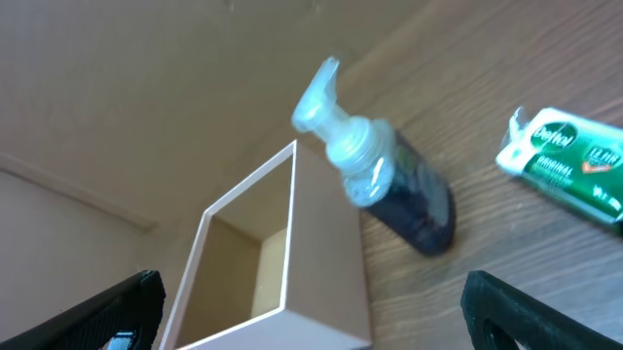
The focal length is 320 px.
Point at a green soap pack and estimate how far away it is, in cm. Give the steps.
Pixel: (570, 166)
Opposite edges: (554, 198), (596, 121)
Apparent size = sqrt((596 - 554)^2 + (198 - 121)^2) = 88 px
Actual size: about 5.8 cm
Depth = focal length * actual size / apparent size = 320 * 5.8 / 88 = 21.1 cm
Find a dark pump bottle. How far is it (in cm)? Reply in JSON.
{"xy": [390, 180], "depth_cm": 22.5}
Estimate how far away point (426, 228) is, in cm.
24.9
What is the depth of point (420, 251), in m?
0.27
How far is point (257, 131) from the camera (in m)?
0.75
